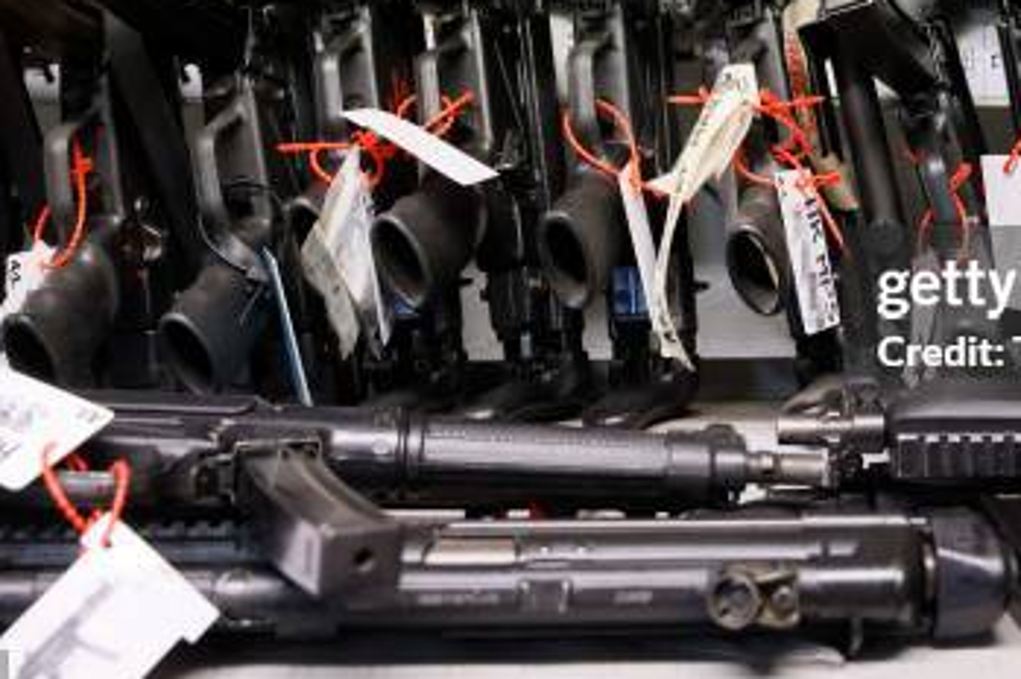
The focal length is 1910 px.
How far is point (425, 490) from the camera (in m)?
0.88
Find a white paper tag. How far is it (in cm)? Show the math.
Location: (697, 174)
Edge pixels: (659, 349), (735, 65)
Apparent size = √((735 − 659)² + (349 − 65)²) = 294 px
Physical size ≈ 15.9 cm
Distance = focal length × physical size / apparent size = 1910 × 15.9 / 294 = 103.3 cm
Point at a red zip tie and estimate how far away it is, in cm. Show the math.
Location: (77, 212)
Edge pixels: (57, 270), (77, 141)
Apparent size = √((77 − 57)² + (270 − 141)²) = 131 px
Physical size ≈ 7.1 cm
Distance = focal length × physical size / apparent size = 1910 × 7.1 / 131 = 103.5 cm
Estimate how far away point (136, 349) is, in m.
1.11
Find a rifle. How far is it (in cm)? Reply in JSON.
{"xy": [478, 595], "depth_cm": 78.4}
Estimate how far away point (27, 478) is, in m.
0.81
